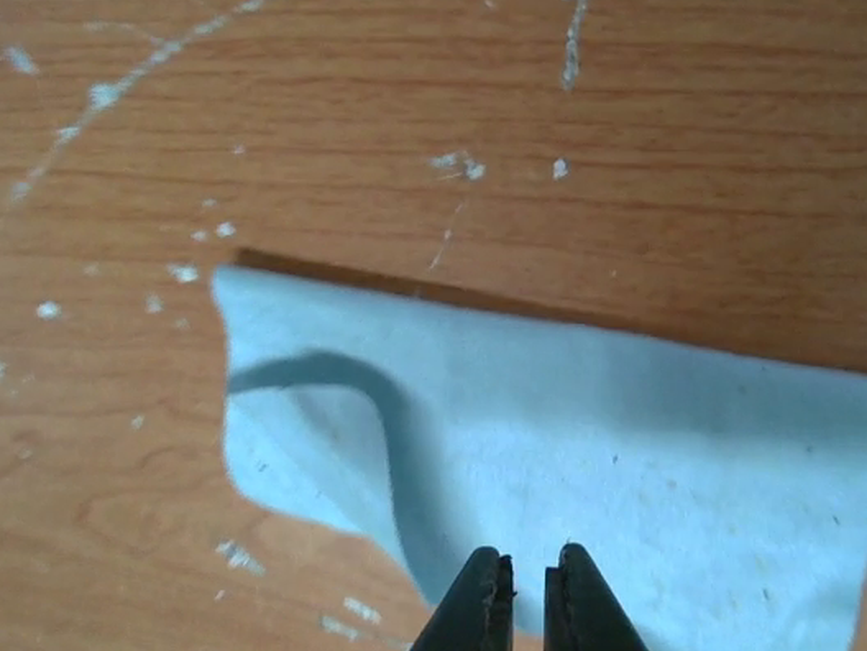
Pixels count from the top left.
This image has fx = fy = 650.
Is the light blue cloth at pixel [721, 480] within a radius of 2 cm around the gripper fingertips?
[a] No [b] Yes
a

